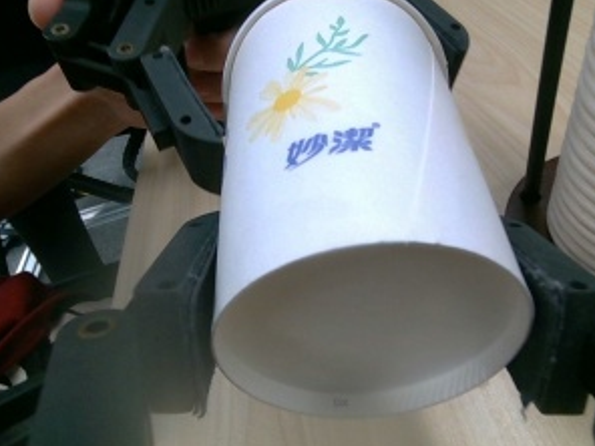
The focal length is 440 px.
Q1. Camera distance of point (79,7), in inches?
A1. 5 in.

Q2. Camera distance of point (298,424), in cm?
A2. 16 cm.

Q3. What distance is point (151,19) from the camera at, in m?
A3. 0.13 m.

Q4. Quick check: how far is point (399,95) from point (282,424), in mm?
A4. 132 mm.

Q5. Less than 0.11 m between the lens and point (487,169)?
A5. No.

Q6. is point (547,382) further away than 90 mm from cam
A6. No.

